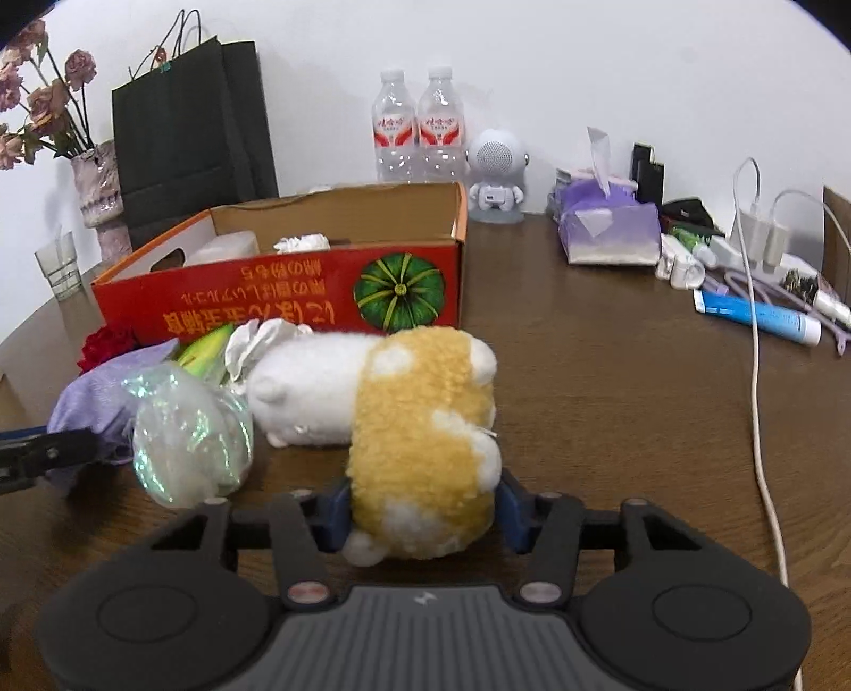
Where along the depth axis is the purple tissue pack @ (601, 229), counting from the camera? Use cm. 33.6cm.
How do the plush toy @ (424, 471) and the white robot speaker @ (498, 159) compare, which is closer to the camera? The plush toy.
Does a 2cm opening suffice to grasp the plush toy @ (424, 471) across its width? Nope.
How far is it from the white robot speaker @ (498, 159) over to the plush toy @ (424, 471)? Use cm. 47.1cm.
